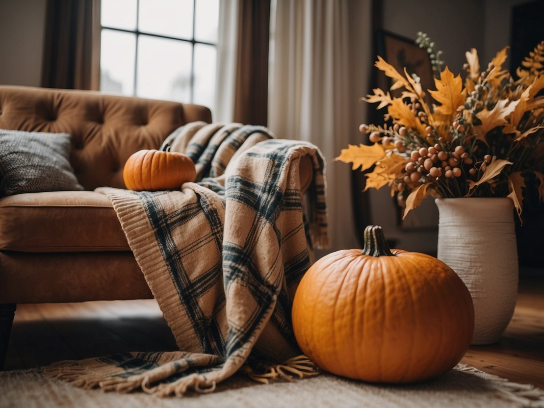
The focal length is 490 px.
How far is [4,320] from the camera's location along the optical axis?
3.80 feet

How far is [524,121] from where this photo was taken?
1.40 m

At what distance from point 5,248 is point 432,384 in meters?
1.01

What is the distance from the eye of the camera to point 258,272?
1.15 m

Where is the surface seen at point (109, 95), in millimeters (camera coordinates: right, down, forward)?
(-658, -439, 2001)

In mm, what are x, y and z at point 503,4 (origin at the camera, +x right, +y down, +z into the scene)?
(1930, -1662, 4059)

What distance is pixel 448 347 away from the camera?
954 mm

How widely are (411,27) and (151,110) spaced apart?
2.52 meters

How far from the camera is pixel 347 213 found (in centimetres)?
319

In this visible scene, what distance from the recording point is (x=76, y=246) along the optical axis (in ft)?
3.99

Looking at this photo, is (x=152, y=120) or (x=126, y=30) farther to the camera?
(x=126, y=30)

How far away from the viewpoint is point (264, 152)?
4.35ft

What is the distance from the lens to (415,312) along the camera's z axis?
0.94 m

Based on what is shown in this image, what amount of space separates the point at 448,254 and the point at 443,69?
293 cm

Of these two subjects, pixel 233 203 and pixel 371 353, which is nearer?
pixel 371 353

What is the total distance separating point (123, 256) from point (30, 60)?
1.60 m

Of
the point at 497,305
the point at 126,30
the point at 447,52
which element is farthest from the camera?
the point at 447,52

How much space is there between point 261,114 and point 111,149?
1192 millimetres

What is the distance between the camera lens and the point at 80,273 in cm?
123

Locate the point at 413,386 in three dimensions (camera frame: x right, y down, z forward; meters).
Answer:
(0.28, 0.36, 0.97)

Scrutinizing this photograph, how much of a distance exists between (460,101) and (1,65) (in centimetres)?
209

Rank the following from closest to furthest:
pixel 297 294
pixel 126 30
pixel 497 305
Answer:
pixel 297 294, pixel 497 305, pixel 126 30

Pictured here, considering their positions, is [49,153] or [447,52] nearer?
[49,153]
